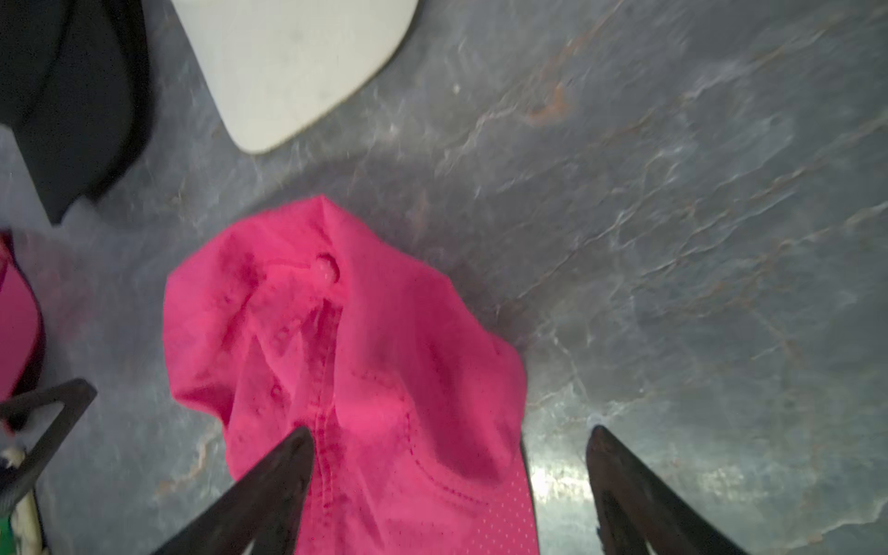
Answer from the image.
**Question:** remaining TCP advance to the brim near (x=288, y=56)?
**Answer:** approx. 5.3 inches

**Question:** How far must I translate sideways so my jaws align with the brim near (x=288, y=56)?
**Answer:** left by 3.4 inches

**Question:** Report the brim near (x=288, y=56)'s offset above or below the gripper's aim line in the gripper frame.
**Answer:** up by 4.3 inches

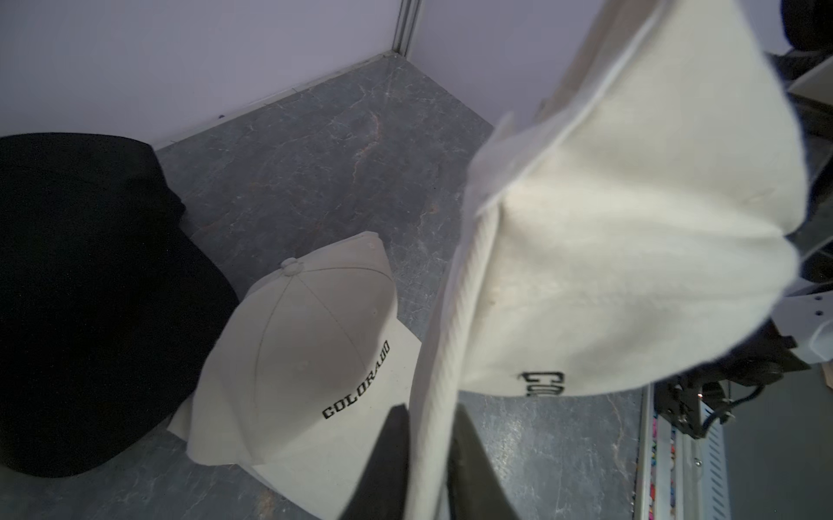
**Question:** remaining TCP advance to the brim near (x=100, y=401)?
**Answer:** approx. 3.4 inches

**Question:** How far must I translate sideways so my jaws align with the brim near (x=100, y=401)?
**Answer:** left by 9.4 inches

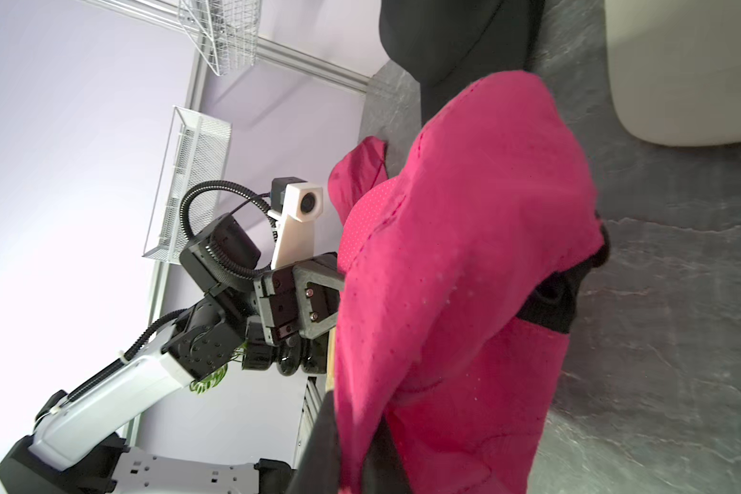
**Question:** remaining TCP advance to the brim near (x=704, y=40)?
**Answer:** approx. 5.6 inches

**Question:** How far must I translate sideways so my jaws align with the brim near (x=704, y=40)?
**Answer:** right by 7.8 inches

